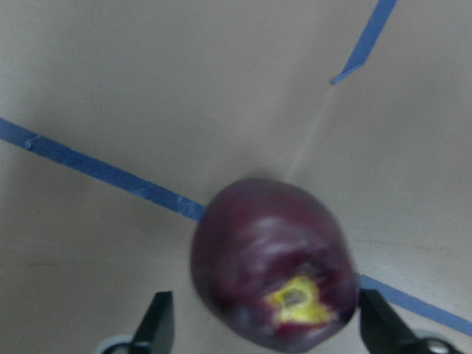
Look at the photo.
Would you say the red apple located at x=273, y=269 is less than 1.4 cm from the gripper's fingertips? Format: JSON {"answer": false}
